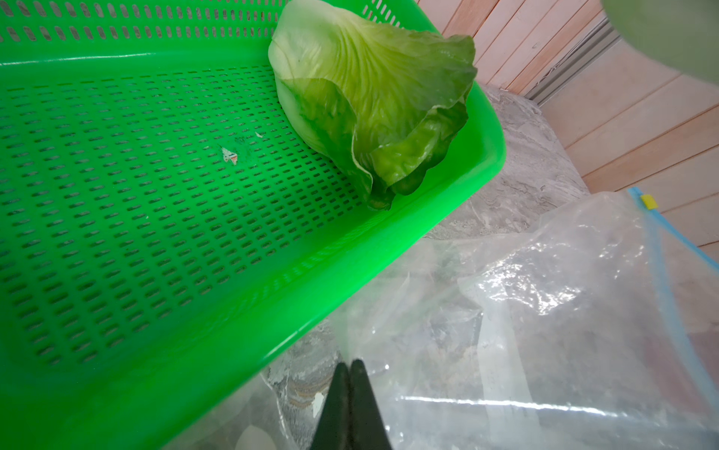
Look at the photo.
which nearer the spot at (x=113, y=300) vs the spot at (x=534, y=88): the spot at (x=113, y=300)
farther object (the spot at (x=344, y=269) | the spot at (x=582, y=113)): the spot at (x=582, y=113)
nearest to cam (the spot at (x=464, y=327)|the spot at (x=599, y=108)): the spot at (x=464, y=327)
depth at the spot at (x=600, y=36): 49 centimeters
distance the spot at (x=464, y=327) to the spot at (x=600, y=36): 63 centimeters
